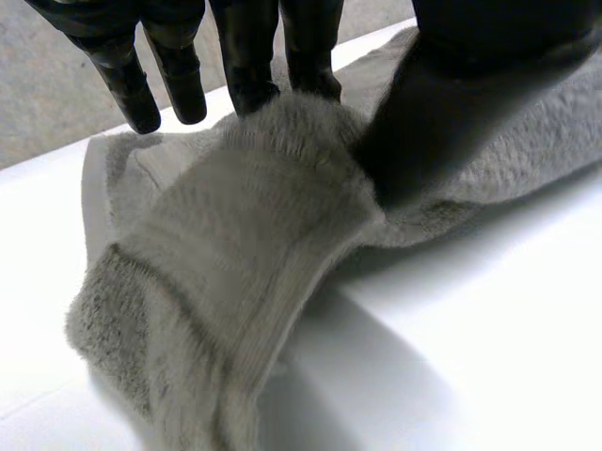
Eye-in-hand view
Q: Let me know the depth of the surface at (55, 150). Use centimetres. A rough figure will do. Reply in plain English.
A: Close to 57 cm.
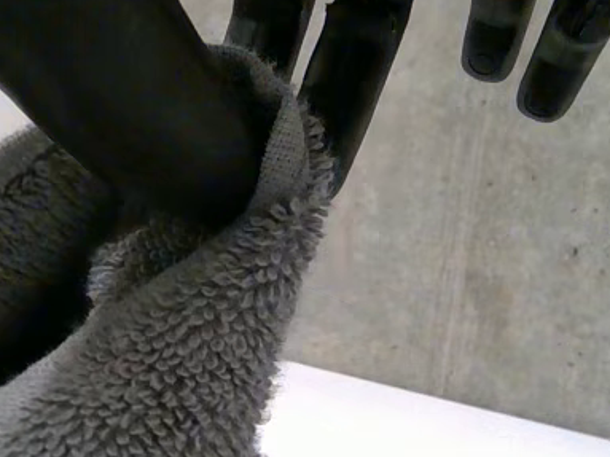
Q: Let me know the depth of the surface at (336, 296). Use centimetres. A rough figure will do. Reply in plain English.
A: Close to 64 cm.
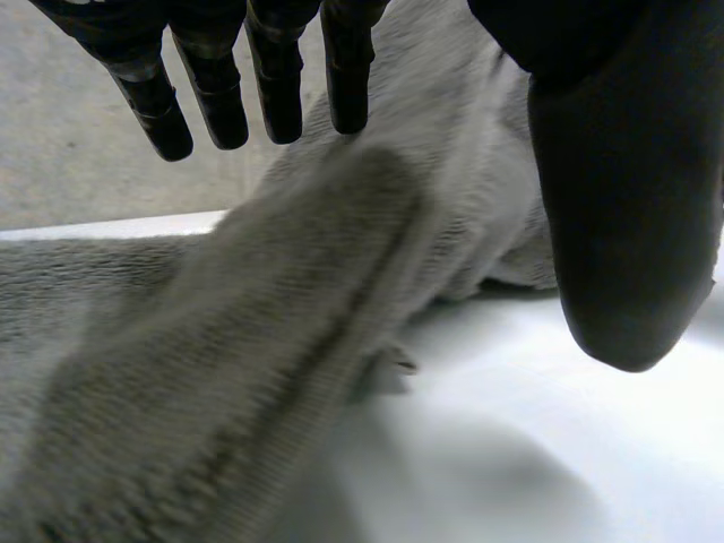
Q: Let me know the depth of the surface at (24, 222). Use centimetres. A rough figure will do. Reply in plain English.
A: Close to 56 cm.
